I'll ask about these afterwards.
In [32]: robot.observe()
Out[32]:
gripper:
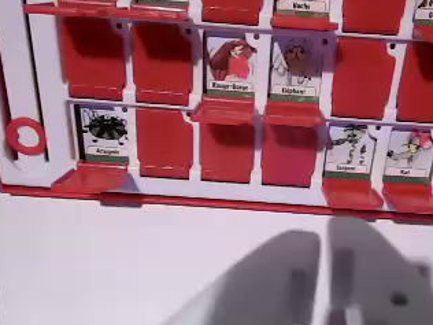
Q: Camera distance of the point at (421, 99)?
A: The point at (421, 99) sits about 8.7 inches away.
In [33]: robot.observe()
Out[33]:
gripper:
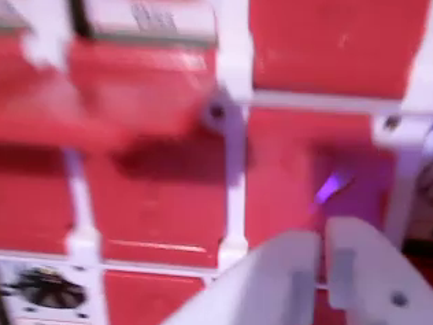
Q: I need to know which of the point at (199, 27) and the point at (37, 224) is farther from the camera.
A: It would be the point at (37, 224).
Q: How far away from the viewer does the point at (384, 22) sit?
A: Its depth is about 2.9 inches.
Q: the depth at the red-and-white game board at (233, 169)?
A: About 3.6 inches.
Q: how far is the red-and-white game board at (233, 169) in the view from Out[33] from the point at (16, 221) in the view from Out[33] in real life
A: approx 1.9 inches
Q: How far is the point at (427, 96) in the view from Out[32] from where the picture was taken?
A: It's roughly 8.7 inches from the lens.
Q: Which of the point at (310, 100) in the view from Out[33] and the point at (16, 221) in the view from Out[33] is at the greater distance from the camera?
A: I'd go with the point at (16, 221) in the view from Out[33].
